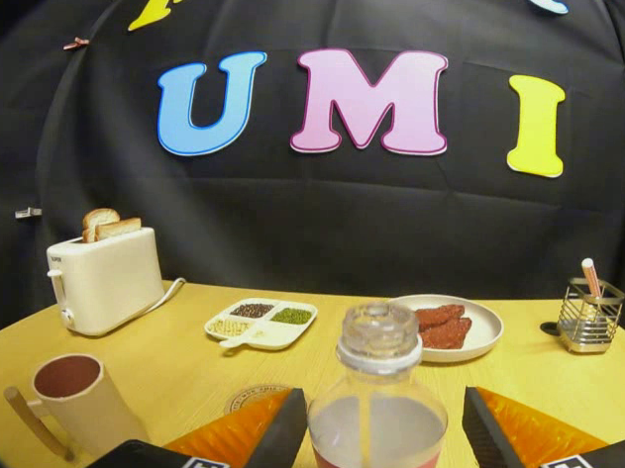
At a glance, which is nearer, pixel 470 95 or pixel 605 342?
pixel 605 342

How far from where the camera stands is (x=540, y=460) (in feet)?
0.181

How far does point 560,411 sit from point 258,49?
1.011m

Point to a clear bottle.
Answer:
[376,422]

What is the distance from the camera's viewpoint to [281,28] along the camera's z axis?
27.72 inches

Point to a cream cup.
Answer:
(81, 403)

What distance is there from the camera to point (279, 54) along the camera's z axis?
0.711 metres

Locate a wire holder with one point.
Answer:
[590,315]

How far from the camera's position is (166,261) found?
0.811 metres

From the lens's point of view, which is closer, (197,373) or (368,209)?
(197,373)

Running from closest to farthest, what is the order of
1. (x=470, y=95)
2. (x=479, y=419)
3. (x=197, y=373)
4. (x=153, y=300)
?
(x=479, y=419) < (x=197, y=373) < (x=153, y=300) < (x=470, y=95)

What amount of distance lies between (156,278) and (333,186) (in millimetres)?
437

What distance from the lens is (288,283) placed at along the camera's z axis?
762 mm

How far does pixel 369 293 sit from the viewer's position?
731 millimetres

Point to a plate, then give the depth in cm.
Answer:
[485, 328], 41.5 cm

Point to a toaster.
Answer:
[104,282]

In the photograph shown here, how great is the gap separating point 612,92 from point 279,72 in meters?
0.966

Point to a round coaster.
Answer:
(249, 398)

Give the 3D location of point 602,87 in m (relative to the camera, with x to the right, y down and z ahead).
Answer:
(0.801, -0.551, 0.572)

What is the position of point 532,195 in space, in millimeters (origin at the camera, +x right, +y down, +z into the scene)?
(518, -121, 647)

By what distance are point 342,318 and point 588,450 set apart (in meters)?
0.477

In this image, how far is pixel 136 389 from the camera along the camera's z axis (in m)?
0.299

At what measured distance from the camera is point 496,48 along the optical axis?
2.041 ft
